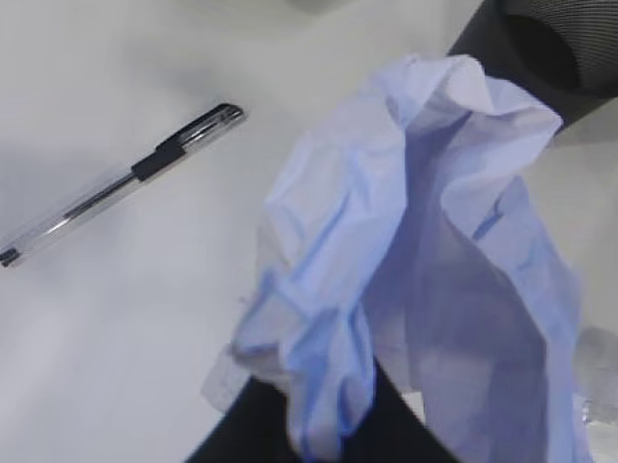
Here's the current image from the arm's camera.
How far away from the viewer does the point at (605, 83) sit, in inches?
12.9 inches

How far away from the viewer does the point at (99, 265) sit, in inches?
14.3 inches

How far away from the viewer does the point at (219, 282) sit, in inches?
14.3 inches

How far away from the viewer does the point at (229, 233) sit, in inches?
14.4 inches

How far away from the viewer does the point at (203, 341) sit, in inches?
14.1 inches

How far away from the viewer does the point at (144, 386) sit, in inches?
14.0 inches

Now find how far the point at (99, 265) is from the point at (229, 233). Measure in inches.
2.9 inches

